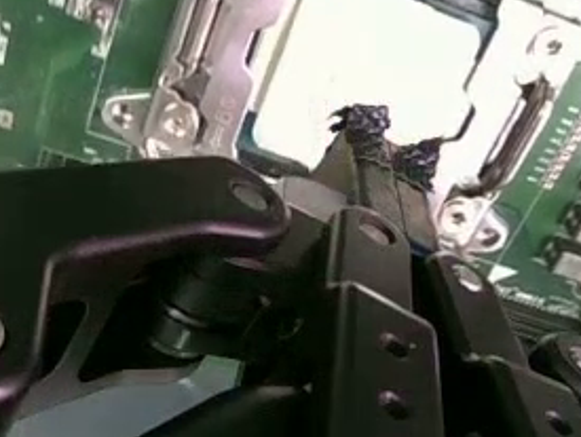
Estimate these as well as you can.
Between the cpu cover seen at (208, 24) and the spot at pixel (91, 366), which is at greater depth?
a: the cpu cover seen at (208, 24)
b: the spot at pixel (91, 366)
a
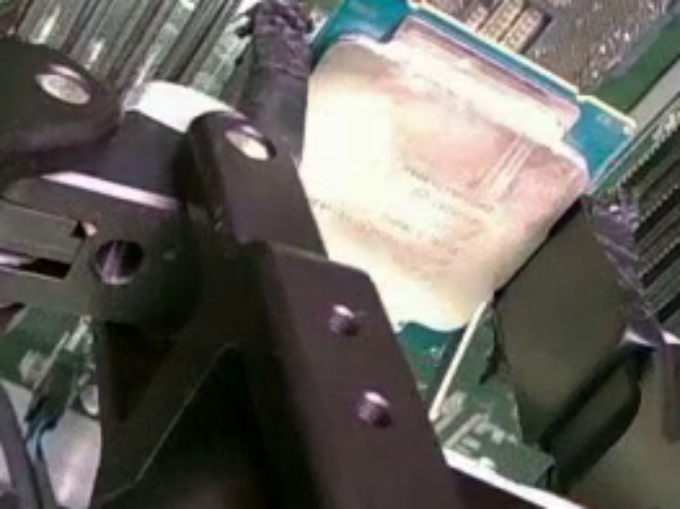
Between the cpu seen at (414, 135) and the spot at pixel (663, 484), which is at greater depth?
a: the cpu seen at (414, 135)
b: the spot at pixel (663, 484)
a
